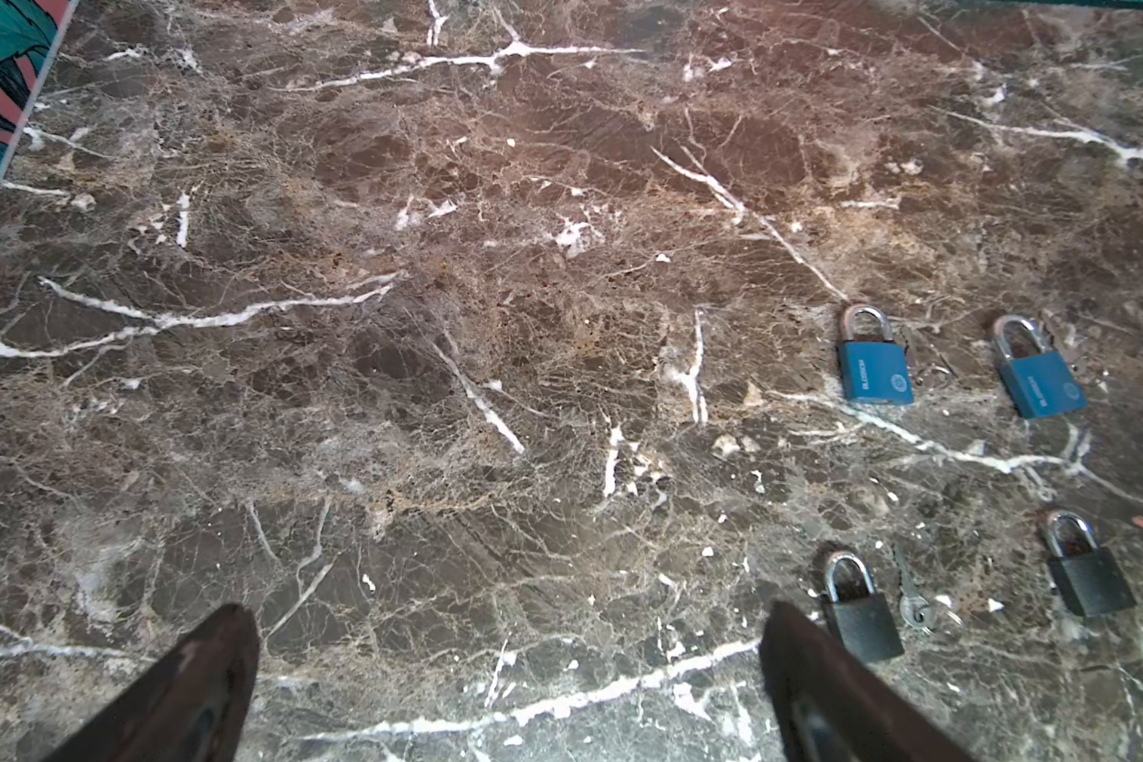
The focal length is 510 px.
- depth reading for the smaller padlock located at x=1087, y=575: 0.28m
- the blue padlock located at x=1046, y=393 span across: 0.04m
- the blue padlock located at x=1046, y=393 range from camera: 0.31m
- the small key located at x=916, y=610 camera depth: 0.28m
